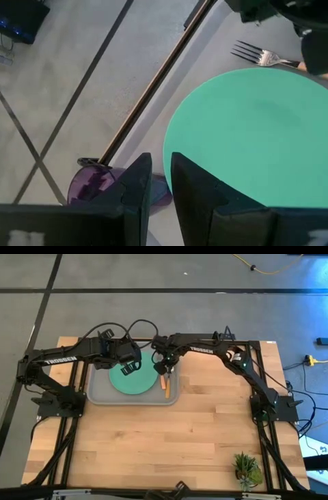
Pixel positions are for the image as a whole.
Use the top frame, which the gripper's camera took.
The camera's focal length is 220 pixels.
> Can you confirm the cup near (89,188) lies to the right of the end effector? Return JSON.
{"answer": false}
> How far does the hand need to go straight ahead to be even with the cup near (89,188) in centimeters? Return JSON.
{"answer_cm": 15.0}
